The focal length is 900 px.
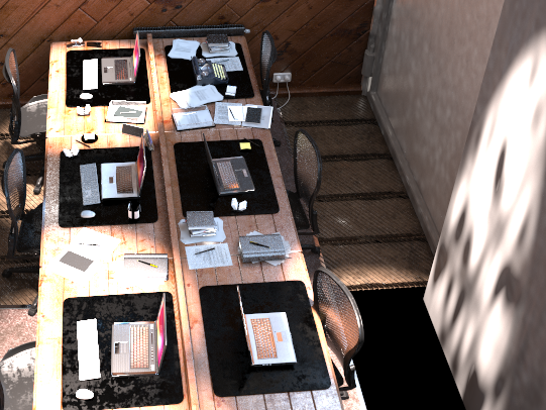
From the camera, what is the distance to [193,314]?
557 centimetres

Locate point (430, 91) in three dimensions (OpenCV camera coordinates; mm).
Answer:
(1245, -905, 7200)

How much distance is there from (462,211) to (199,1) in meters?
3.31

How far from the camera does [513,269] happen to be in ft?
16.9

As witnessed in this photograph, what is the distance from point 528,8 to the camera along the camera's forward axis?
4.76m

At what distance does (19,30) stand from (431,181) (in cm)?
379

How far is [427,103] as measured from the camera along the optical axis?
23.9 ft

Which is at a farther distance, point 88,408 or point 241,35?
point 241,35

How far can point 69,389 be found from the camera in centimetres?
508

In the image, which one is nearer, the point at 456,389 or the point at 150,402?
the point at 150,402

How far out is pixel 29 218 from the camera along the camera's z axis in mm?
6480

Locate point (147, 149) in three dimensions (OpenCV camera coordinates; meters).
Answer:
(-0.95, -0.42, 6.72)

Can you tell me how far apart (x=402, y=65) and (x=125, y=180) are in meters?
2.82

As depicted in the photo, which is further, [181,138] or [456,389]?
[181,138]

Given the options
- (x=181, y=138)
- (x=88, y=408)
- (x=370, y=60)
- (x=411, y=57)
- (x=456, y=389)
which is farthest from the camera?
(x=370, y=60)

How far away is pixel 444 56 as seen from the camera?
6854 mm

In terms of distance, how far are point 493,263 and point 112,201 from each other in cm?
259

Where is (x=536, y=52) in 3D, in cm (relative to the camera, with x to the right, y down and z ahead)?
(135, -79, 471)

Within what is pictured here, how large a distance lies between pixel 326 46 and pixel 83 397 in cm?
453

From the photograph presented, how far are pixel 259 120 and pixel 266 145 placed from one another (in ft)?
0.97

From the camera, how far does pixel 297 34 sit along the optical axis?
325 inches

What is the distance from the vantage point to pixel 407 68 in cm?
772

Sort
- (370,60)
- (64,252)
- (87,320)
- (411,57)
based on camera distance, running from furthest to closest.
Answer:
(370,60)
(411,57)
(64,252)
(87,320)
